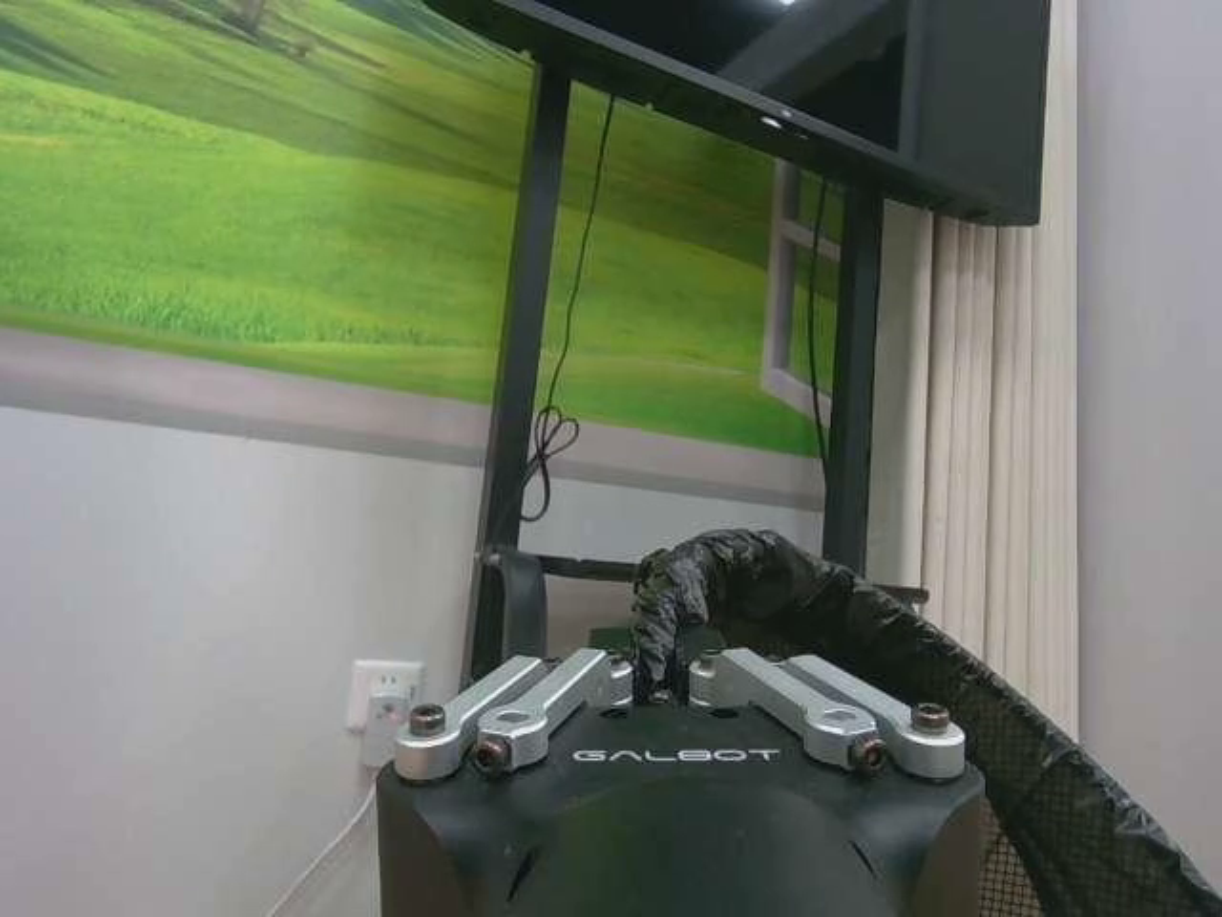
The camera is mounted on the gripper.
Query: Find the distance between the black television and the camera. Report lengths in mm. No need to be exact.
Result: 1043 millimeters.
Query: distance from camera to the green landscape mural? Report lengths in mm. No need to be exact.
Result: 943 millimeters.
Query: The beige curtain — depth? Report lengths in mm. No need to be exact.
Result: 1153 millimeters.
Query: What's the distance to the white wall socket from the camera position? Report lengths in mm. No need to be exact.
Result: 922 millimeters.
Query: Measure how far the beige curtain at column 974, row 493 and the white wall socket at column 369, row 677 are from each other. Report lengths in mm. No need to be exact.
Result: 912 millimeters.
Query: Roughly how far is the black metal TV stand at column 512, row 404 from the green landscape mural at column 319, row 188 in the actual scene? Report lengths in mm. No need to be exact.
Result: 380 millimeters.
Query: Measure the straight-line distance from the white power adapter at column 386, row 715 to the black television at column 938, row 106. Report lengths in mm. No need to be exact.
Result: 1090 millimeters.
